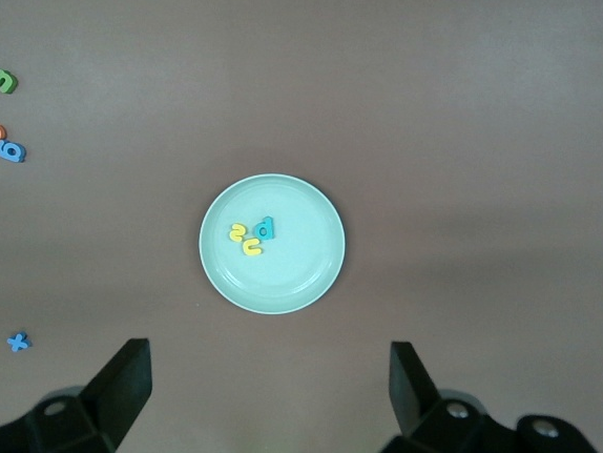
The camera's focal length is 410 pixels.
Operator: Fingertips to the round mint-green plate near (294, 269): how far?
A) 28.6 cm
B) 42.0 cm
Robot: B)
